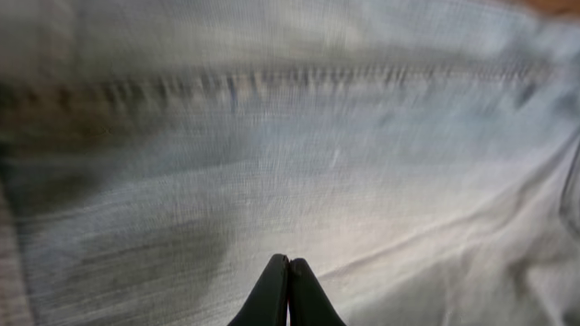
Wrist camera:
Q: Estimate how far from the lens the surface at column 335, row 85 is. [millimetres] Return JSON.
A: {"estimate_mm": 157}
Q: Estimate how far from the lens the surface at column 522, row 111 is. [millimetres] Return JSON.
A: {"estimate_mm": 228}
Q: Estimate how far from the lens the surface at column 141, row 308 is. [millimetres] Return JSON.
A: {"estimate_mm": 131}
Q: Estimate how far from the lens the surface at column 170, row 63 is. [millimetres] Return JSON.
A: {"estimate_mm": 117}
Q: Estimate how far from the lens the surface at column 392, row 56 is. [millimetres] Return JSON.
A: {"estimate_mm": 168}
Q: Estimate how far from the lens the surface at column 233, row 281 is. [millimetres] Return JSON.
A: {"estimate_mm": 148}
